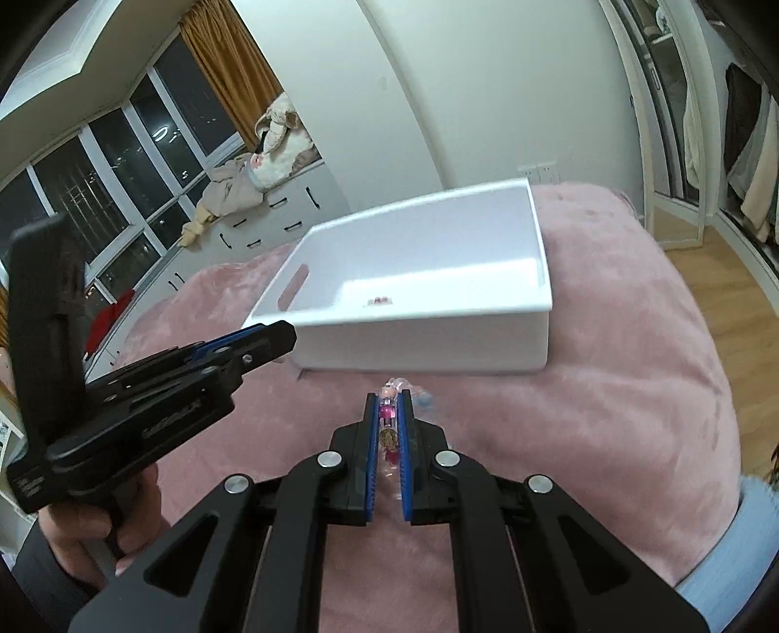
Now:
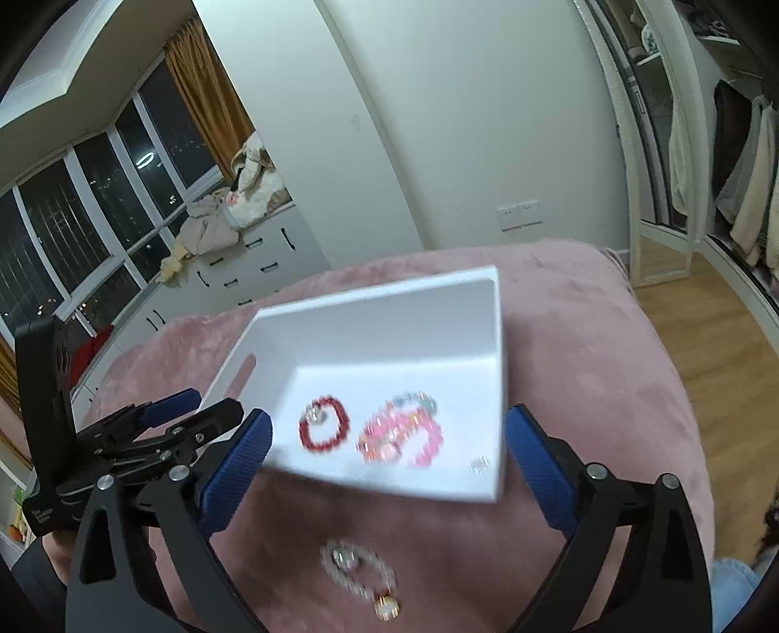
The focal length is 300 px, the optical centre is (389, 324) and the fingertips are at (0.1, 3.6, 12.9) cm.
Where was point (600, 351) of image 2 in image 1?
[616, 253]
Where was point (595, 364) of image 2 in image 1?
[612, 261]
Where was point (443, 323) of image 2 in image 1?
[485, 225]
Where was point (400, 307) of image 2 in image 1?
[448, 211]
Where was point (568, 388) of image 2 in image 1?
[591, 276]
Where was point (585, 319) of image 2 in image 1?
[602, 232]
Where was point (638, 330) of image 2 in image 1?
[646, 243]
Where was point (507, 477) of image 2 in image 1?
[548, 346]
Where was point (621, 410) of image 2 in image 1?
[636, 293]
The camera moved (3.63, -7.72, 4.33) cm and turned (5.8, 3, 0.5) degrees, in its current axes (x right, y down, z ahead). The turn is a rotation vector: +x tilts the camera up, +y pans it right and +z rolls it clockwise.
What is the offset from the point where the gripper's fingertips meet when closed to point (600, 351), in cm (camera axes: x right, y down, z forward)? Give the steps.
In image 1: (616, 253)
Lens distortion: too large to triangulate
Estimated depth: about 22.3 cm
Right of the camera: about 19.3 cm
Down from the camera: about 2.5 cm
From the fingertips = (right, down, depth) - fingertips = (19.3, 2.5, 22.3) - (0.1, 3.6, 12.9) = (19.2, -1.1, 9.4) cm
Would closing now pinch that exact spot? no
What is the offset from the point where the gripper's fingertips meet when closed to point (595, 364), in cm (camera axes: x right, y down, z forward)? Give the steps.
In image 1: (612, 261)
Lens distortion: too large to triangulate
Estimated depth: about 21.6 cm
Right of the camera: about 18.1 cm
Down from the camera: about 3.6 cm
From the fingertips = (right, down, depth) - fingertips = (18.1, 3.6, 21.6) - (0.1, 3.6, 12.9) = (18.0, 0.0, 8.7) cm
Would closing now pinch that exact spot? no
